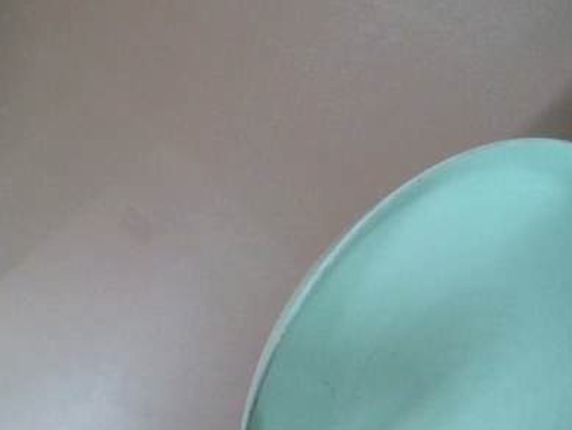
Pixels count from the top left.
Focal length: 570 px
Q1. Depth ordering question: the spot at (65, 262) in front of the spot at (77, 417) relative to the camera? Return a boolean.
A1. true

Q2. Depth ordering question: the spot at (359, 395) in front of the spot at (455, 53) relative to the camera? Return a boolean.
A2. true

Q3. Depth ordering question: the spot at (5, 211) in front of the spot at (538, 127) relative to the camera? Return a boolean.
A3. false

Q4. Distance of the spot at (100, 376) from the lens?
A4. approx. 602 millimeters

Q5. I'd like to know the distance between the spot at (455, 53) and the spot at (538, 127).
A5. approx. 55 millimeters

